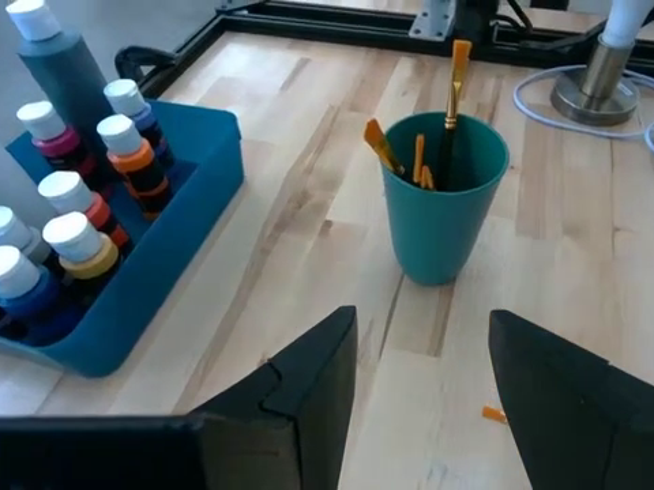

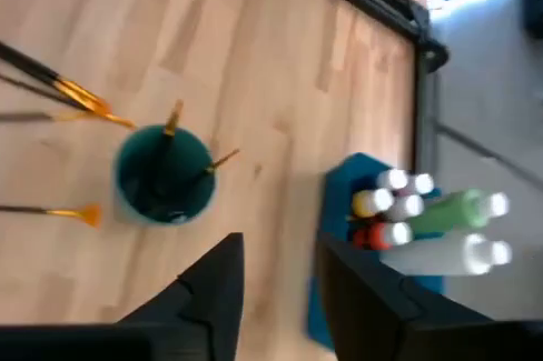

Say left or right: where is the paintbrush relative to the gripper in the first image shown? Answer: right
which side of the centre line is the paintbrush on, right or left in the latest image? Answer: left
